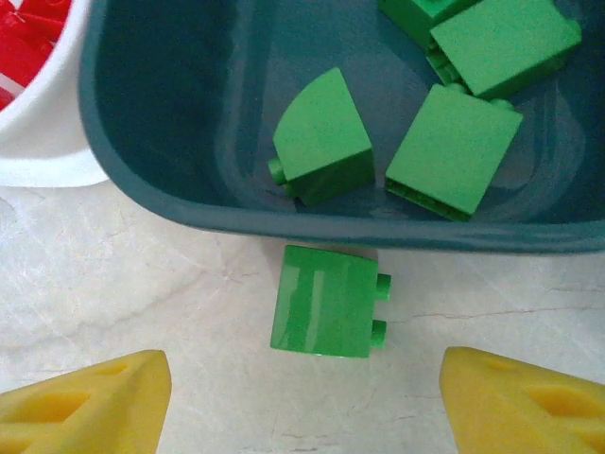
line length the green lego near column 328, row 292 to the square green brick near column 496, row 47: 4.0 inches
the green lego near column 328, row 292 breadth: 1.2 inches
